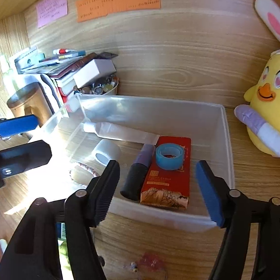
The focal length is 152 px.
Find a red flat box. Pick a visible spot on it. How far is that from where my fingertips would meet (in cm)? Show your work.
Where the fingertips would meet: at (158, 168), depth ≈ 12.9 cm
Red flat box: at (169, 176), depth ≈ 17.9 cm
Ahead = object depth - fingertip depth = 17.9 - 12.9 = 5.0 cm
Right of the fingertips ≈ 1.4 cm
Down from the fingertips ≈ 2.5 cm
Total distance = √(ahead² + right² + down²) = √(5.0² + 1.4² + 2.5²) = 5.8 cm
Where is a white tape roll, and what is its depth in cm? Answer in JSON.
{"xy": [105, 152], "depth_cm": 19.6}
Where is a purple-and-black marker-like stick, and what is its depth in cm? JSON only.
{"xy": [138, 171], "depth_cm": 18.4}
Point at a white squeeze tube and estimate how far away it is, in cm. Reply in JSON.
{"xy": [120, 132], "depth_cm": 25.8}
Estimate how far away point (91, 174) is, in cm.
21.2
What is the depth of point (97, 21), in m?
0.267
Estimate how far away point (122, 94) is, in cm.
37.8
